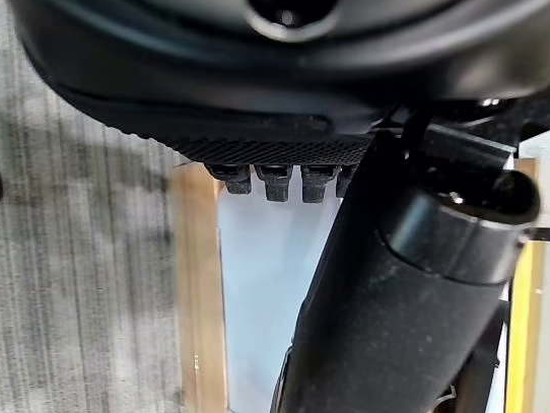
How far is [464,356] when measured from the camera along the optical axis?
0.225 ft

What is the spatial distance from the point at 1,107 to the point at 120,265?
0.294 metres

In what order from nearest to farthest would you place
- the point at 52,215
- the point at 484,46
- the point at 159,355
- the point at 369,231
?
the point at 484,46, the point at 369,231, the point at 52,215, the point at 159,355

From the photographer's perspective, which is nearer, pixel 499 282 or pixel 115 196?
pixel 499 282

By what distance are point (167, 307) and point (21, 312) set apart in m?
0.222

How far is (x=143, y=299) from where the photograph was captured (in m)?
0.602

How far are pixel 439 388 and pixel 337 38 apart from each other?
0.081 m

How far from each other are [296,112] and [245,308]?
1.377ft

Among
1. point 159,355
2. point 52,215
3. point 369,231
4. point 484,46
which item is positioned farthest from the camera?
point 159,355

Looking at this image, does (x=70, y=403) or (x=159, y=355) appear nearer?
(x=70, y=403)

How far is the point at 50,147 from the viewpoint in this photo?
519 millimetres

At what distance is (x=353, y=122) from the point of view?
63mm

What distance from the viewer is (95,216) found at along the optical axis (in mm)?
555

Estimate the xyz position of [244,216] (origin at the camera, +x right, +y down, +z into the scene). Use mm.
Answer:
(-43, 16, 440)

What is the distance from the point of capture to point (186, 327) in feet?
2.014

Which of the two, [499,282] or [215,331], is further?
[215,331]

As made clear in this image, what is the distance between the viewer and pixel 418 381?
0.229 feet

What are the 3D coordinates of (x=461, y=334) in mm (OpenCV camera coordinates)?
(42, 29, 65)

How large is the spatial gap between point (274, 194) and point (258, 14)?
5.98 inches

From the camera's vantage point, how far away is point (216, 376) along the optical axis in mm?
529

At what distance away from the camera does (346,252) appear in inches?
2.77

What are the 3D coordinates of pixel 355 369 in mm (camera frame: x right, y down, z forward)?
(20, 40, 72)
